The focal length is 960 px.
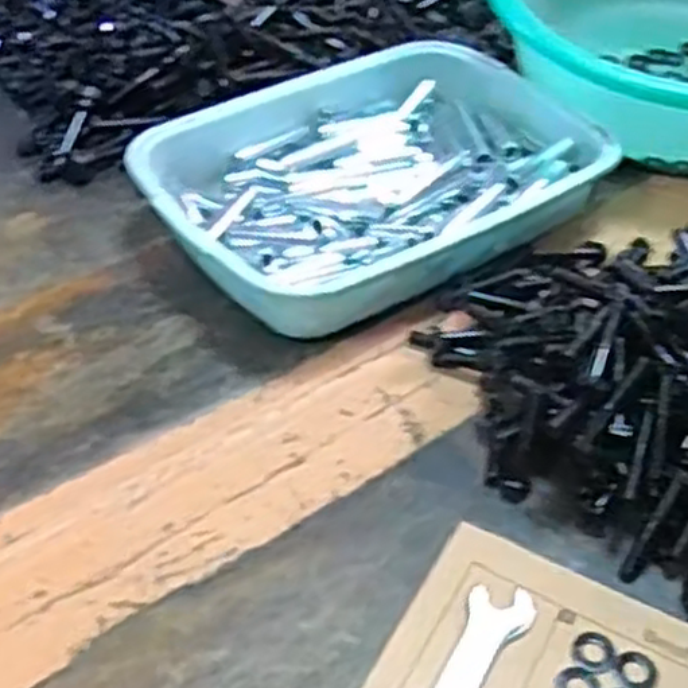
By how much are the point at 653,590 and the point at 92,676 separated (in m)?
0.287

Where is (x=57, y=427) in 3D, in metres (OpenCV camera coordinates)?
(-0.175, 0.051, 0.589)

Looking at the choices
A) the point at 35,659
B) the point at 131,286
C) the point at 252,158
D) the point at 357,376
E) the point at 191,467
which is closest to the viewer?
the point at 35,659

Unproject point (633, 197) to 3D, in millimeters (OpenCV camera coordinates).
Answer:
(234, -119, 774)

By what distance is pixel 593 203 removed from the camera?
2.527 feet

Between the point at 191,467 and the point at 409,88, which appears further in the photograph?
the point at 409,88

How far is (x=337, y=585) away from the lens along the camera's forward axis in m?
0.495

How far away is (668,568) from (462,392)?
16.8cm

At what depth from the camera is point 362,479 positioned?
55.0 cm

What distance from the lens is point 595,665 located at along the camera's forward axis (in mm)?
427

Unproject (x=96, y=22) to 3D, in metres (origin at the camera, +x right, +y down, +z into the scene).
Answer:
(-0.235, -0.305, 0.927)

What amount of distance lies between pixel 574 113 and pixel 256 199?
260 mm

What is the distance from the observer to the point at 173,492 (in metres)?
0.546

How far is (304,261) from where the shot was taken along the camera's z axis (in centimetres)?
65.7

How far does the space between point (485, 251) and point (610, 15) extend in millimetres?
390

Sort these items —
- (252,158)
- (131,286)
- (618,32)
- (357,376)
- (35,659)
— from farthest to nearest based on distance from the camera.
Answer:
(618,32), (252,158), (131,286), (357,376), (35,659)

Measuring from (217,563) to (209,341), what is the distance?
7.31 inches

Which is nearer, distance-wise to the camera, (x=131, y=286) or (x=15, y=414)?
(x=15, y=414)

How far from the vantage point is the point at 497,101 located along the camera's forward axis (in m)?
0.808

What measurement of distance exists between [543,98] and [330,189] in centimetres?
19.2

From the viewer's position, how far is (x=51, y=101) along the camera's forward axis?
34.48 inches

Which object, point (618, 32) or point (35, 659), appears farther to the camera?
point (618, 32)

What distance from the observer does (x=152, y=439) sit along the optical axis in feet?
1.904
